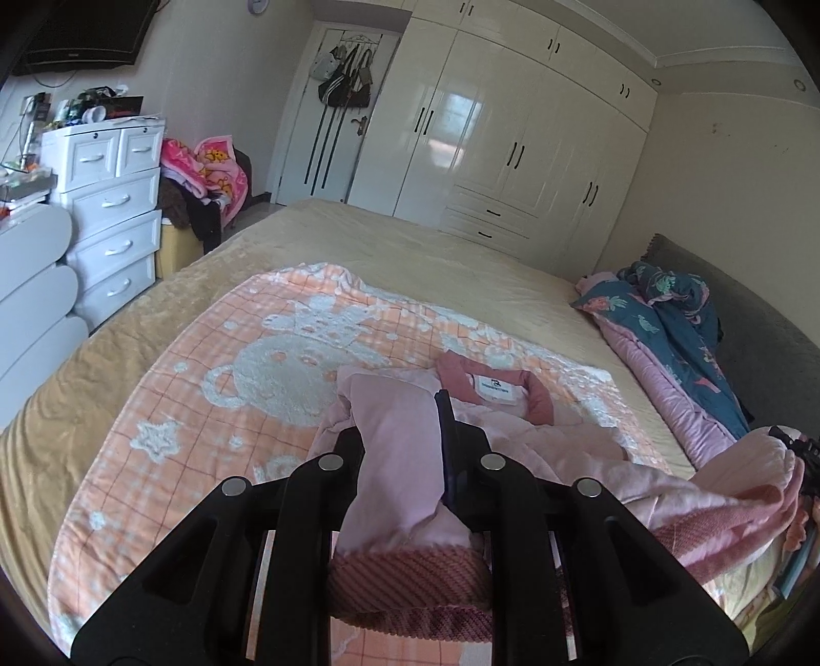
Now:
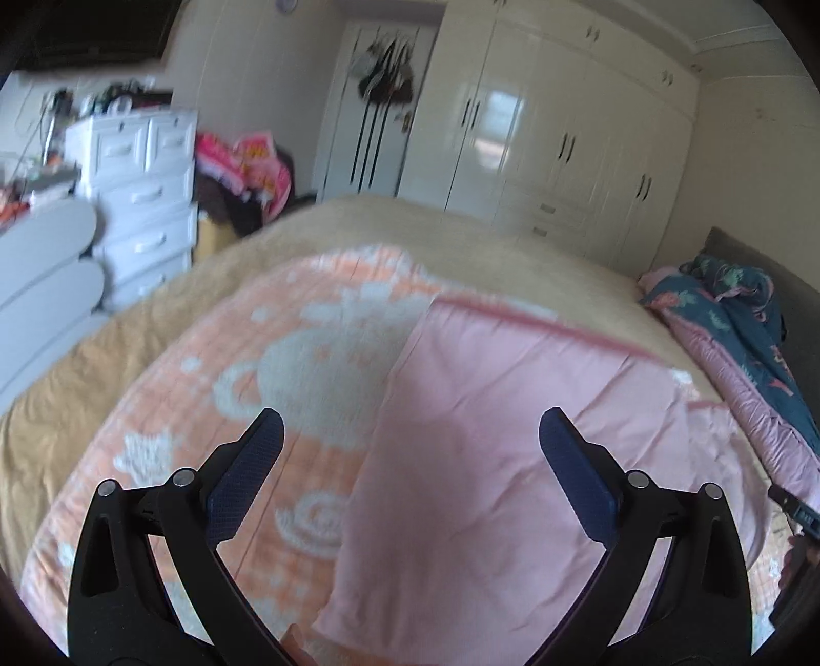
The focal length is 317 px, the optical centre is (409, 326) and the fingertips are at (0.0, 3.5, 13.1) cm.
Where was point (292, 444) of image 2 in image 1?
[261, 423]
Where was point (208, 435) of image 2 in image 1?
[201, 420]
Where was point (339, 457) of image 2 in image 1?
[294, 432]
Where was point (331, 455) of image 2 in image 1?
[288, 430]
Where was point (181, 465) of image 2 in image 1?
[183, 442]
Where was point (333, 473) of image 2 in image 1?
[291, 443]
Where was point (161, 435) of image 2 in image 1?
[166, 421]
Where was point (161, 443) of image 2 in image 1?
[167, 427]
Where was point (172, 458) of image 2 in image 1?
[177, 437]
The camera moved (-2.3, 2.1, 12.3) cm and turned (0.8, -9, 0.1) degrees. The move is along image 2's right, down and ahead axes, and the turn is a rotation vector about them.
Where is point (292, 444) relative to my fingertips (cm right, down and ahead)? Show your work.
Same point in image 1: (261, 423)
Lens distortion: too large to triangulate
Estimated depth ≈ 26.6 cm
Right of the camera ≈ -11.0 cm
Down from the camera ≈ 11.0 cm
Offset = (right, down, depth) − fingertips = (-11.0, 11.0, 26.6) − (0.0, 3.5, 13.1) = (-11.0, 7.5, 13.5) cm
If I closed now, would that point be between the fingertips? no
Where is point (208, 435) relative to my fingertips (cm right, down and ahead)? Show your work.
Same point in image 1: (201, 420)
Lens distortion: too large to triangulate
Estimated depth ≈ 23.8 cm
Right of the camera ≈ -18.8 cm
Down from the camera ≈ 10.2 cm
Offset = (right, down, depth) − fingertips = (-18.8, 10.2, 23.8) − (0.0, 3.5, 13.1) = (-18.8, 6.7, 10.7) cm
If I closed now, would that point be between the fingertips? no
